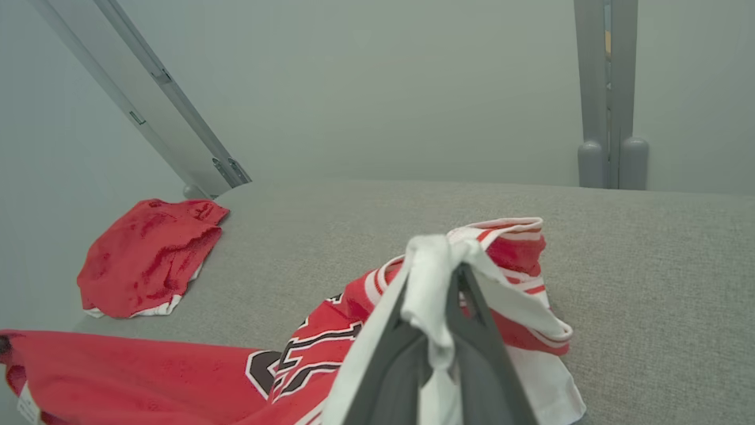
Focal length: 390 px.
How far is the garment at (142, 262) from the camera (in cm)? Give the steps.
Actual size ≈ 16.5 cm
Opposite edges: (112, 315), (177, 203)
Size in the image = √((177 − 112)² + (315 − 203)²) = 129 px
Distance from the camera = focal length × actual size / size in the image = 390 × 16.5 / 129 = 49.9 cm
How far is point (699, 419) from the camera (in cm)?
21.0
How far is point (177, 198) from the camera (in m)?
1.035
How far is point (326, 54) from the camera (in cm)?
73.1
